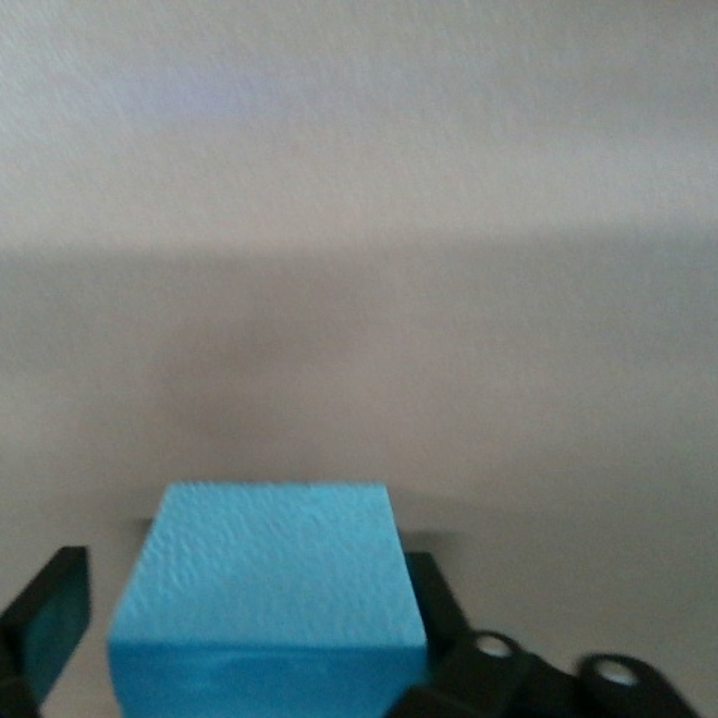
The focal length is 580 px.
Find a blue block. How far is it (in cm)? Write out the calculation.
Location: (269, 606)
Edges: (121, 600), (415, 600)
Size in pixels = 415 - 121 = 294 px
True size ≈ 6.0 cm
Distance = focal length × true size / size in pixels = 580 × 6.0 / 294 = 11.8 cm
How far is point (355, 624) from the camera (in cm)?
11.3
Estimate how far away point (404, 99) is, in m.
0.12
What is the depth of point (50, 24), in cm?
12.4
